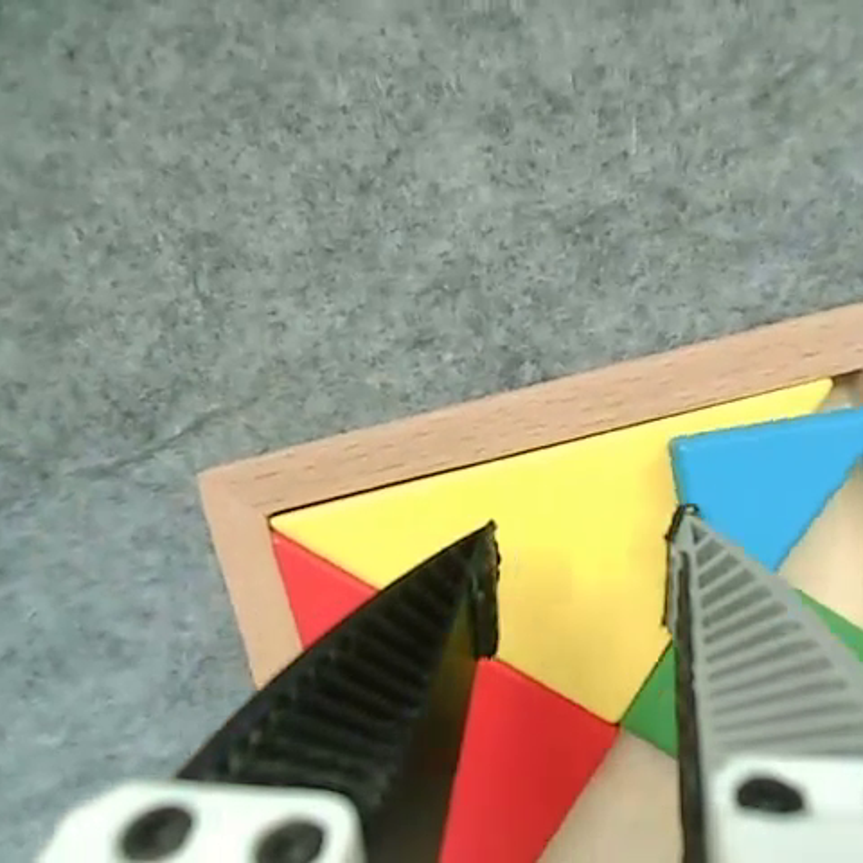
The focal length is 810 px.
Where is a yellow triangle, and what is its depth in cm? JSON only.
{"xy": [581, 511], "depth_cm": 13.5}
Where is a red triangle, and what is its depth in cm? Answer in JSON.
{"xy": [533, 745], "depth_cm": 13.9}
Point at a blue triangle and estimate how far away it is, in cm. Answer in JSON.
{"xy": [761, 480], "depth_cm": 12.8}
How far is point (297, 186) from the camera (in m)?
0.139
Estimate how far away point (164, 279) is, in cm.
14.1
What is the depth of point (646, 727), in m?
0.138
